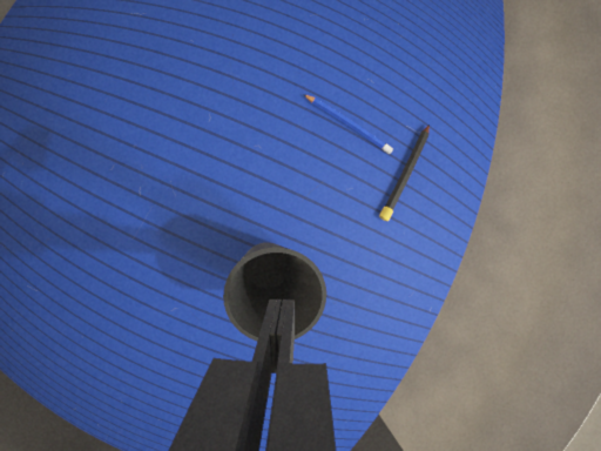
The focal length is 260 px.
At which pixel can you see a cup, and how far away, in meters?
(274, 284), 0.238 meters

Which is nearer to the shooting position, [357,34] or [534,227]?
[357,34]

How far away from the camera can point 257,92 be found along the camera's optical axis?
22.3 cm

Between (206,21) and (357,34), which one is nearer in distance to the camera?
(206,21)

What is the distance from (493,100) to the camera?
280 mm

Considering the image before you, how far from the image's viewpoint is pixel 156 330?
0.733ft

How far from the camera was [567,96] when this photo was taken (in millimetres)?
358

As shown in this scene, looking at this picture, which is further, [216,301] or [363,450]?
[363,450]

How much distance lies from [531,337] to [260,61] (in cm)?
63.4

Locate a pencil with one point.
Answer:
(349, 123)

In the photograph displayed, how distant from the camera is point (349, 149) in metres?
0.244

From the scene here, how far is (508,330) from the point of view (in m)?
0.397

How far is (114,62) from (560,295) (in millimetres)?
769

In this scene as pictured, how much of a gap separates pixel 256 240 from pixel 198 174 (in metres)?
0.080

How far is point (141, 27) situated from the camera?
19.0 cm

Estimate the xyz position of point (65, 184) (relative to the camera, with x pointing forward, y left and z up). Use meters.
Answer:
(0.192, 0.245, 0.042)

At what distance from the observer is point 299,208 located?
0.240 metres

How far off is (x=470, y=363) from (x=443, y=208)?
1.441 ft

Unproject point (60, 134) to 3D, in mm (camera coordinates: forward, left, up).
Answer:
(184, 258, 98)
